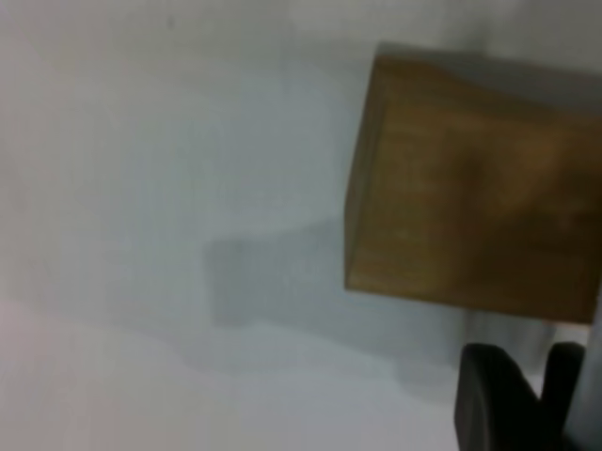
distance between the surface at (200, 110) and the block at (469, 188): 0.06 m
